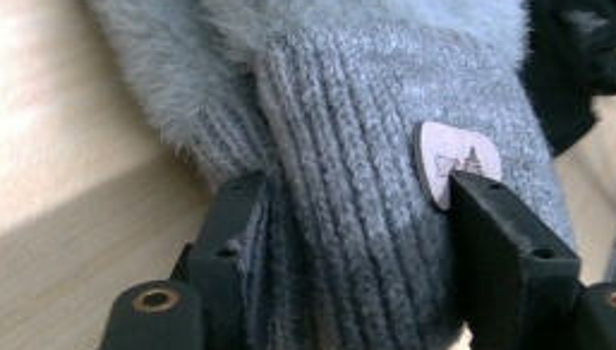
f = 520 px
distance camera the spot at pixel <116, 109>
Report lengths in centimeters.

12.2 cm

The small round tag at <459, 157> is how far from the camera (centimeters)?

9.8 cm

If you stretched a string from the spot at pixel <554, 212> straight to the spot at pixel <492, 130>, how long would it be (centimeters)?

2.3 cm

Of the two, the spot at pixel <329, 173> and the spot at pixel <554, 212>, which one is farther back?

the spot at pixel <554, 212>

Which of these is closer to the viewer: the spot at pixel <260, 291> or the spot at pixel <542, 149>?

the spot at pixel <260, 291>

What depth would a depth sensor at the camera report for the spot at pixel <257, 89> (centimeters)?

10.9 cm

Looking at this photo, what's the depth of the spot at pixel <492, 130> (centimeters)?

10.9 cm

